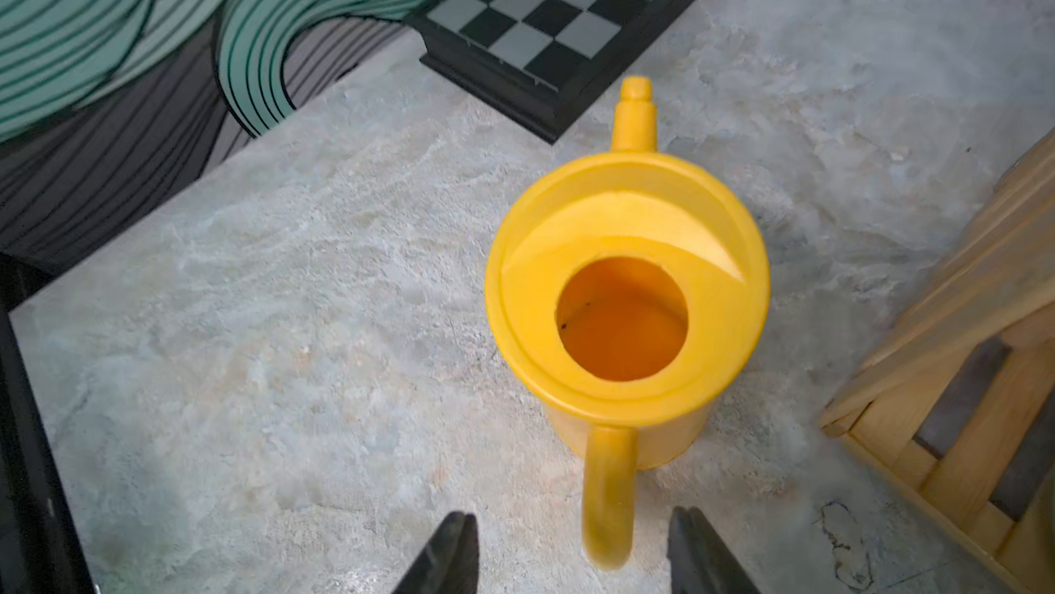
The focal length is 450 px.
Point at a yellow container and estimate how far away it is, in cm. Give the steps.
Location: (626, 265)
Endpoints: (493, 243), (727, 385)
Apparent size = sqrt((727 - 493)^2 + (385 - 243)^2) = 274 px
True size ≈ 9.1 cm
Depth = focal length * true size / apparent size = 450 * 9.1 / 274 = 14.9 cm
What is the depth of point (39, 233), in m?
0.362
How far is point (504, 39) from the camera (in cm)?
33.0
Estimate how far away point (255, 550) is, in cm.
23.4
